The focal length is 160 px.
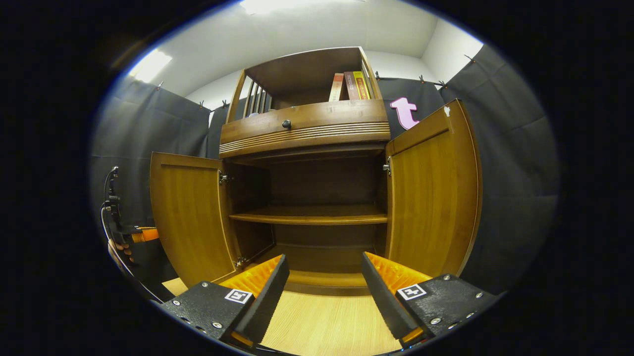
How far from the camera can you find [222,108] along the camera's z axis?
1059mm

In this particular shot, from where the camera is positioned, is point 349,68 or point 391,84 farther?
point 391,84

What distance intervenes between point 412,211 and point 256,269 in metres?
0.294

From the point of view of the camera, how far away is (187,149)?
0.823 meters

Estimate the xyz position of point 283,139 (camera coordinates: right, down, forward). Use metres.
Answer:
(-0.100, -0.135, 0.430)

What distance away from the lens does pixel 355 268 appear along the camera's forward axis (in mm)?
647

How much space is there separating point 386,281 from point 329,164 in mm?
744

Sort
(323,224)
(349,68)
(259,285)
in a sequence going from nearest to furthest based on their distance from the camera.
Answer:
1. (259,285)
2. (323,224)
3. (349,68)

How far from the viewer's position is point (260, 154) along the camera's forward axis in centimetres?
46.0

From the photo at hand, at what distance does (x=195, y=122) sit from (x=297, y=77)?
2.802 ft

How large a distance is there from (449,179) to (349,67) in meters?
0.794

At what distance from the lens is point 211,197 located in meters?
0.460

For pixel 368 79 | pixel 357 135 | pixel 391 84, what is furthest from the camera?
pixel 391 84

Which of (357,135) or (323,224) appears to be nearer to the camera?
(357,135)

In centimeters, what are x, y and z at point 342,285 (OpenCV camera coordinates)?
(10.0, 49.1, 52.4)

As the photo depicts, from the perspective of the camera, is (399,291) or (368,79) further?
(368,79)

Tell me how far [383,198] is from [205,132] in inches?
51.84

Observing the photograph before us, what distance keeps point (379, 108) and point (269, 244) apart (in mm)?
904

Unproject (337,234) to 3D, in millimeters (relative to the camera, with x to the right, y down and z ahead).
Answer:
(104, 337, 844)

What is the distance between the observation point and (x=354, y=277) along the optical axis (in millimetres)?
570

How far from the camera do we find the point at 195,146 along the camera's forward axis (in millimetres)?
885

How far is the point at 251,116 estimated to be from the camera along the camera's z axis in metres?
0.458

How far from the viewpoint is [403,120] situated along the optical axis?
86.1cm
